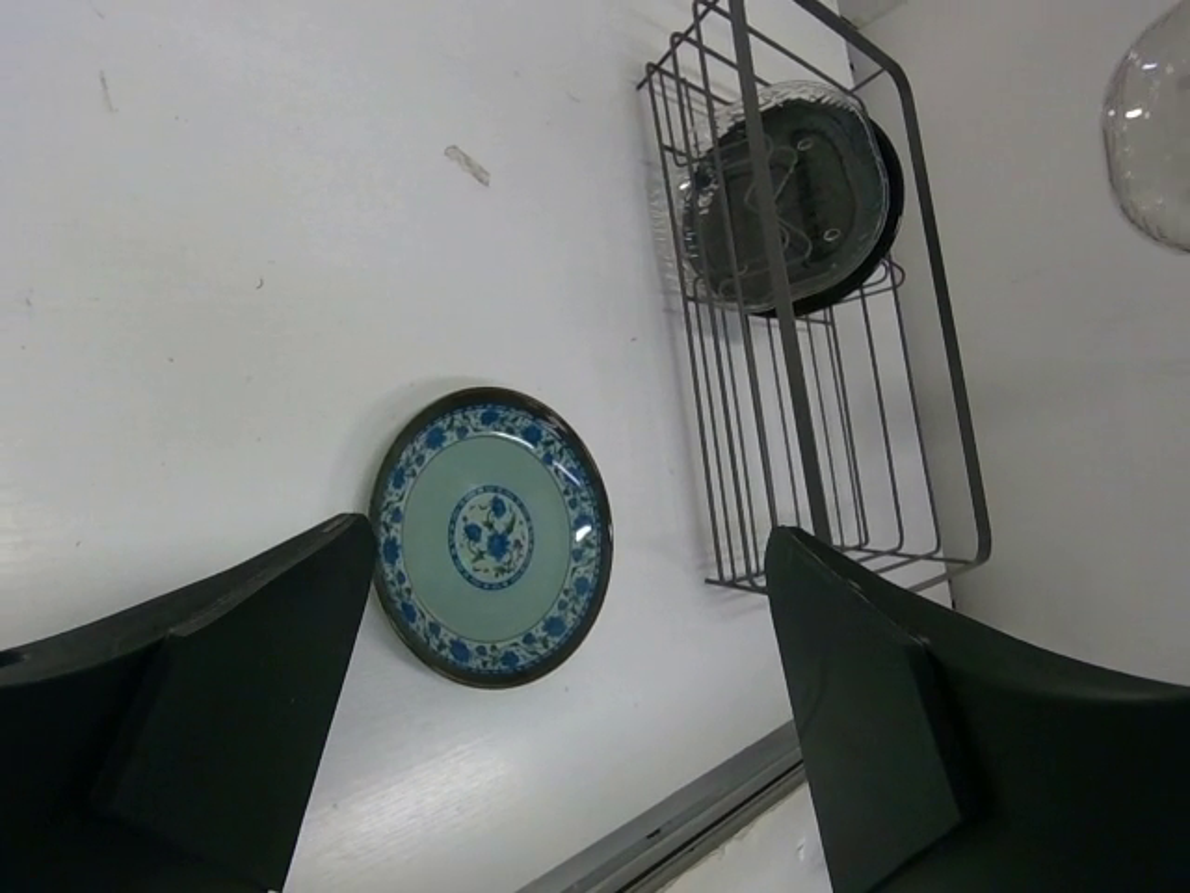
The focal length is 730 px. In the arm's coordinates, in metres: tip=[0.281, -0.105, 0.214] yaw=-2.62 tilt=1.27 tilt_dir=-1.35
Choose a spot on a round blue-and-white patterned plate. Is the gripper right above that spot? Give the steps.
Round blue-and-white patterned plate: at (489, 497)
Where the gripper would land: (234, 589)
Gap right in the picture ~ 0.119 m
Gap up in the picture ~ 0.055 m
Picture right, in the arm's axes = (cos(yaw), sin(yaw)) = (cos(-2.62), sin(-2.62)) = (-0.867, -0.498)
Picture up, in the arm's axes = (-sin(yaw), cos(yaw)) = (0.498, -0.867)
Move = gap right * picture right + gap up * picture up = 0.119 * (-0.867, -0.498) + 0.055 * (0.498, -0.867) = (-0.076, -0.107) m
New position = tip + move = (0.281, -0.105) + (-0.076, -0.107) = (0.205, -0.212) m
Length of the move = sqrt((-0.076)**2 + (-0.107)**2) = 0.131 m
Lined up (within 0.02 m)? 0.131 >= 0.02, so no
